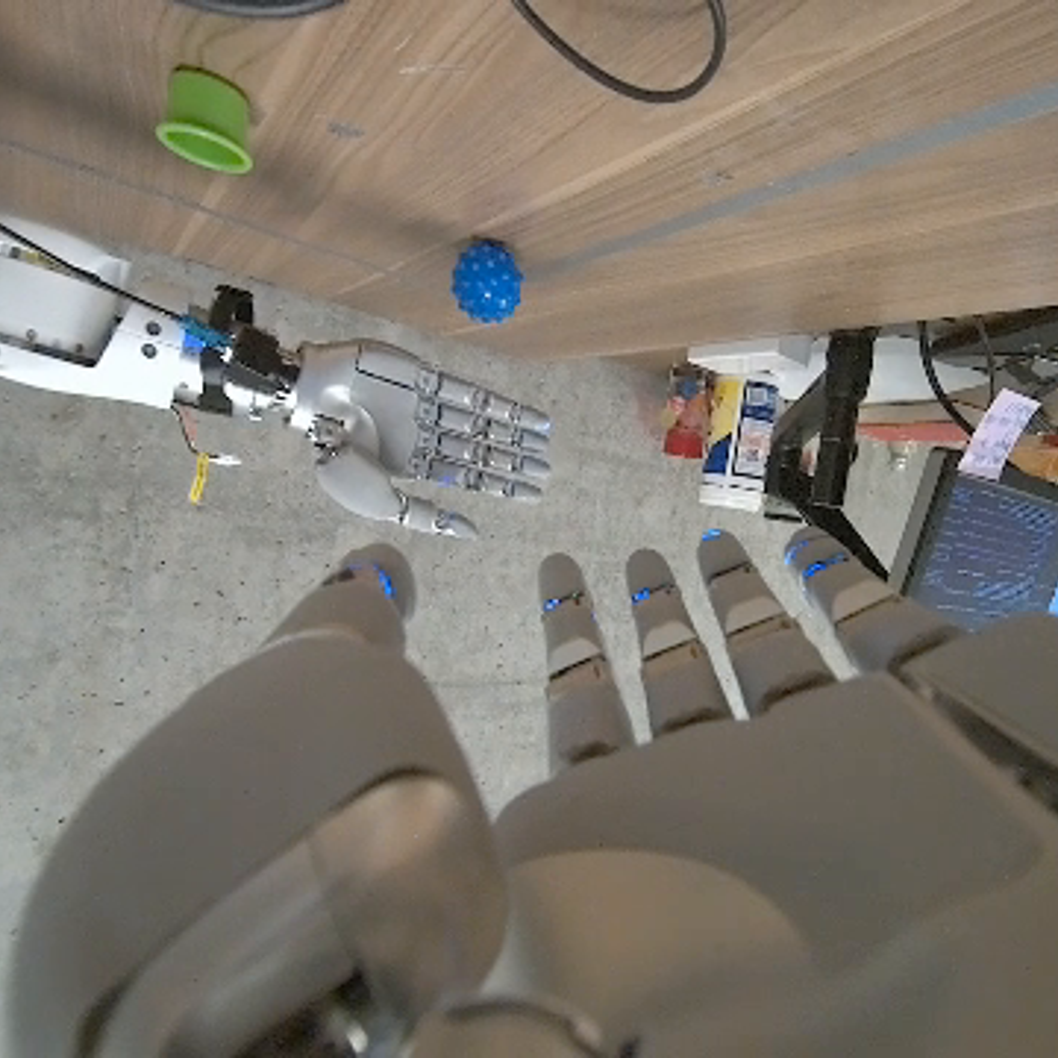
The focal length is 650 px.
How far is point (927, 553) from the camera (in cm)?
63.8
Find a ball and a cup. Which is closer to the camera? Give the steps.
Ball: pixel (489, 280), depth: about 54.0 cm
Cup: pixel (210, 119), depth: about 37.1 cm
Depths: 37.1 < 54.0
Closer to the camera: cup
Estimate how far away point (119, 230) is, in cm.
71.3
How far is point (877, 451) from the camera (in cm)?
157.3
